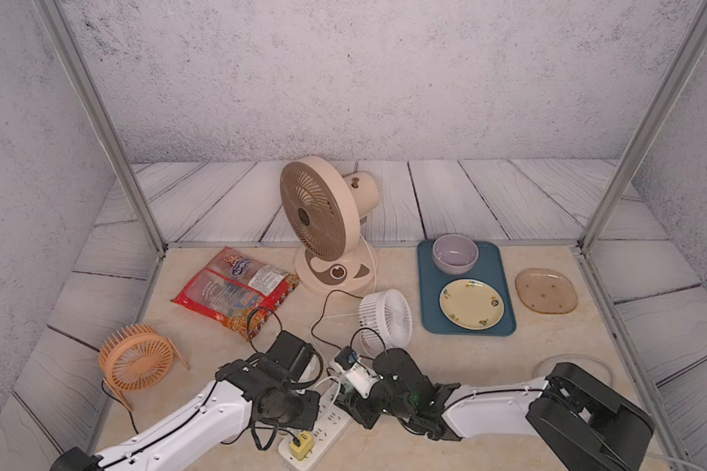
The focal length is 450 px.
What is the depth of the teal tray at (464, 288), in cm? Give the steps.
Actual size: about 21.9 cm
Edge pixels: (419, 288), (508, 288)
Size in the image = 508 - 419 = 89 px
Depth = focal length * actual size / size in the image = 450 * 21.9 / 89 = 110.7 cm
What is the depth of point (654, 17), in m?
0.84
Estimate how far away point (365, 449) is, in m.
0.88
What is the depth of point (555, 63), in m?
0.91
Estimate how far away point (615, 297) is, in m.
1.16
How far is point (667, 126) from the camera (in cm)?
96.2
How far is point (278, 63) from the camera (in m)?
0.91
